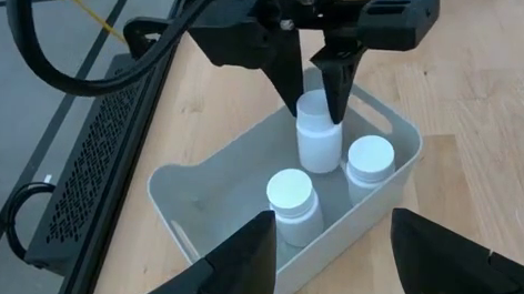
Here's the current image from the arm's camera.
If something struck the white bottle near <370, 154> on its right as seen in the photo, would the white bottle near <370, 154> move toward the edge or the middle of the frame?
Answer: The middle.
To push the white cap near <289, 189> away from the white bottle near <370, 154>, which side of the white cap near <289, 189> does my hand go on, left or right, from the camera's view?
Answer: Right.
